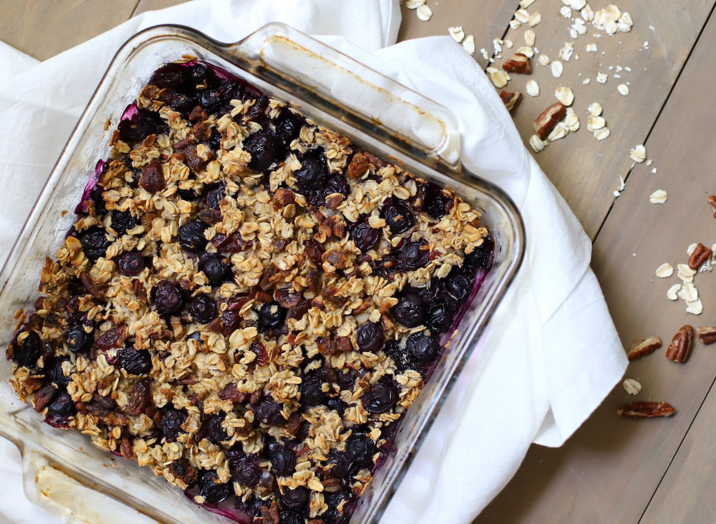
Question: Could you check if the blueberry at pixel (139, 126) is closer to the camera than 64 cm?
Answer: Yes.

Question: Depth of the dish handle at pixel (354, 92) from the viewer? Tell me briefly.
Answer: 45.4 cm or so.

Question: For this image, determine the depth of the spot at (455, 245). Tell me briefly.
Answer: 45.8 cm from the camera.

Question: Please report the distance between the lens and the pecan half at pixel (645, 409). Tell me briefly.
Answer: 50.0 cm from the camera.

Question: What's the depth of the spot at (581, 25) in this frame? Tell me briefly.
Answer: Close to 50.9 cm.

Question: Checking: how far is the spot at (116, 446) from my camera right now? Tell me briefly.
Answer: Looks like 47.1 cm.

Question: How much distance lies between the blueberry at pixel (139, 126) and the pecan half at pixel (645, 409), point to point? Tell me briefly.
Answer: I'd say 30.3 cm.

